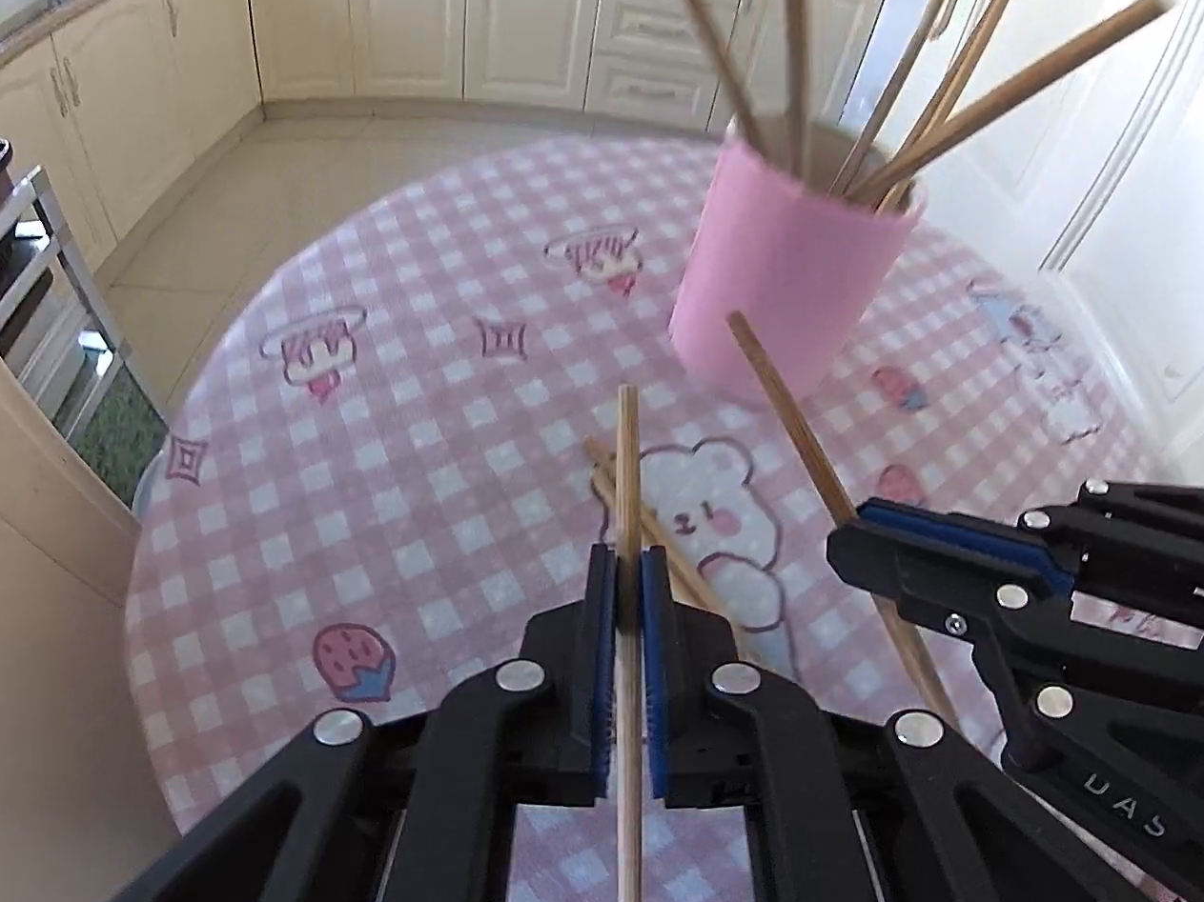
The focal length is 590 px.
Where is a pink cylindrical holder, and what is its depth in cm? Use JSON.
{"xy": [780, 252], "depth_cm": 19.5}
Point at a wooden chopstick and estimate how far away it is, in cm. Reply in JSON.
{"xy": [626, 476], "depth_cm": 13.7}
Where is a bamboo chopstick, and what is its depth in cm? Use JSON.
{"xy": [802, 124], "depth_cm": 15.7}
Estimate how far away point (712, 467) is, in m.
0.236
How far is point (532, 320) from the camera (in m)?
0.268
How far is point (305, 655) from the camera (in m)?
0.164
